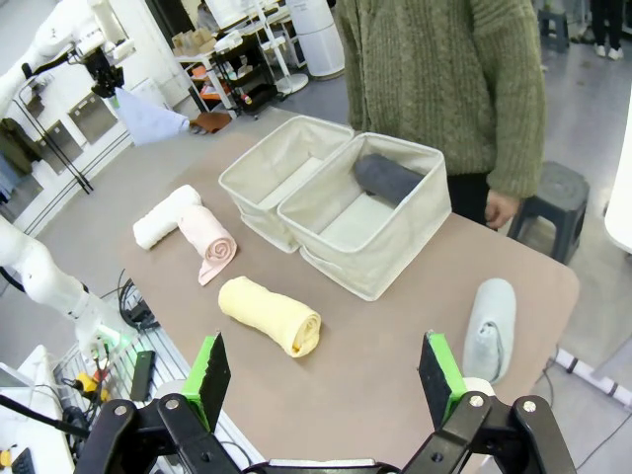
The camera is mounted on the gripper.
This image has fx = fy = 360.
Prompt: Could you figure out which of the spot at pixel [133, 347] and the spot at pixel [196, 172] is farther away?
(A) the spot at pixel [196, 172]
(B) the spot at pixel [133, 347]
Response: A

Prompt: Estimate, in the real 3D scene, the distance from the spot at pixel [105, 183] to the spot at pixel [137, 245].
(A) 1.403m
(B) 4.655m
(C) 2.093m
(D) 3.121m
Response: D

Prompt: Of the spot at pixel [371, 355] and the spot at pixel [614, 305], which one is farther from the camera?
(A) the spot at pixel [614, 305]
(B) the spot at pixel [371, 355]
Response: A

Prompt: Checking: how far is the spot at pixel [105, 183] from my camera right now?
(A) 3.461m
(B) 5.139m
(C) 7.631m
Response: A

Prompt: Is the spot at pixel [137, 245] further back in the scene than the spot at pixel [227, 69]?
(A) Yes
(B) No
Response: B

